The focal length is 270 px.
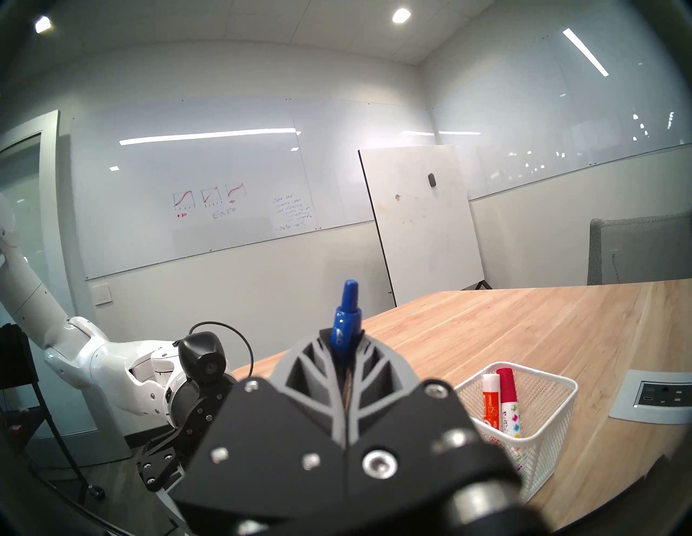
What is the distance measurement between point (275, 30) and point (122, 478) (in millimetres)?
3545

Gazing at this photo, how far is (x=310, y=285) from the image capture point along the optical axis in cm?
214.6

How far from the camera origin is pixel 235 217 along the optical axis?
6.279 feet

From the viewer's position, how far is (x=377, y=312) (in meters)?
2.397

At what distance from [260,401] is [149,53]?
2.787m

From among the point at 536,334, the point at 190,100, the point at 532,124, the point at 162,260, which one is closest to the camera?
the point at 536,334

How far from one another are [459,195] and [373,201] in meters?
1.064

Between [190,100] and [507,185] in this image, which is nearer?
[190,100]

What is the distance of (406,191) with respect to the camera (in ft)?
7.624

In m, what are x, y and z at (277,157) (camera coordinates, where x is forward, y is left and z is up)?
(2.088, 0.526, 0.842)

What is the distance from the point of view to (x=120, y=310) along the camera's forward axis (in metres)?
1.540

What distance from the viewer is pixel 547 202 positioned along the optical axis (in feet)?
6.964

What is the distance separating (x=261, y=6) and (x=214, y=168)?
4.609 ft

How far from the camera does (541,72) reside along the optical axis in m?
1.818

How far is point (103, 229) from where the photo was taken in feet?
4.966

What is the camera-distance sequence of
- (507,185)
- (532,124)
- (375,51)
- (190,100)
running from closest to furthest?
(190,100) → (532,124) → (507,185) → (375,51)

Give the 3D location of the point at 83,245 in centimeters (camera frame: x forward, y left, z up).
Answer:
(144.5, 171.1, 10.4)

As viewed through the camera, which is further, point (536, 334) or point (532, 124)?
point (532, 124)

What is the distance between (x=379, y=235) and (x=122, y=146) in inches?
80.23

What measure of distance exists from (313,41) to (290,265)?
2.160 metres

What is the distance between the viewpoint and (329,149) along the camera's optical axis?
7.555 ft

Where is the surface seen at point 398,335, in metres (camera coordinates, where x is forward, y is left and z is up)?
(0.726, -0.158, -0.209)
